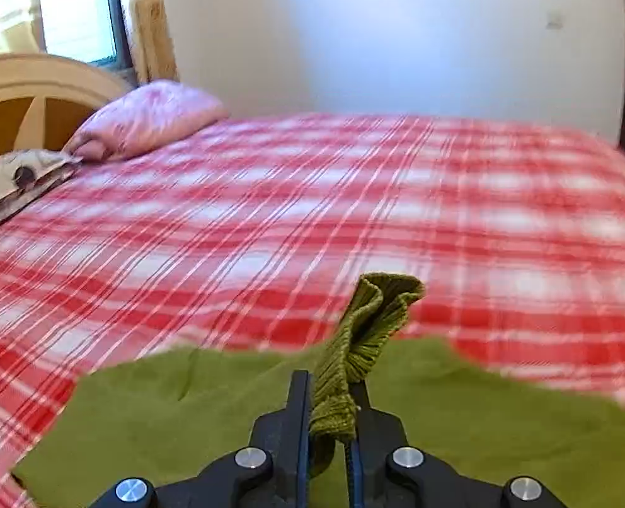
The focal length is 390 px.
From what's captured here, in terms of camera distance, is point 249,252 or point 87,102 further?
point 87,102

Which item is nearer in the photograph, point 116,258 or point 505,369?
point 505,369

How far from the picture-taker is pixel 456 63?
5.823 feet

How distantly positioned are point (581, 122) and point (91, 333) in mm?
2278

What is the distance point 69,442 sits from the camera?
245 millimetres

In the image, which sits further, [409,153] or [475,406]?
[409,153]

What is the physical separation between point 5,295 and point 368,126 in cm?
100.5

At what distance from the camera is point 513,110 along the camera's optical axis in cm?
178.1

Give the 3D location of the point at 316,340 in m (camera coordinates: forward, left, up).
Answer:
(0.337, -0.003, -0.076)

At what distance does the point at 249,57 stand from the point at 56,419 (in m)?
2.27

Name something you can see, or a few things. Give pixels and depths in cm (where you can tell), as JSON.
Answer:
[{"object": "bed", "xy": [382, 200], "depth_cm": 58.9}, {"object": "ribbed cuff", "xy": [369, 325]}, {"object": "sweater", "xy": [507, 444], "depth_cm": 21.5}]

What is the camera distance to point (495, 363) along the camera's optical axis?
28.8 cm

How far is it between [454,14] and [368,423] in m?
2.15

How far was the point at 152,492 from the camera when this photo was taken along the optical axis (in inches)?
2.40

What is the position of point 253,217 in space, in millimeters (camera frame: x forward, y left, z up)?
(595, 91, 56)

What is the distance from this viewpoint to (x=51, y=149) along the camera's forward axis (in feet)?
4.11

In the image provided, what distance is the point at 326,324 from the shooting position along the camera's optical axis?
0.35 m

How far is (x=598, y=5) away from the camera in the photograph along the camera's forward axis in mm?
1288
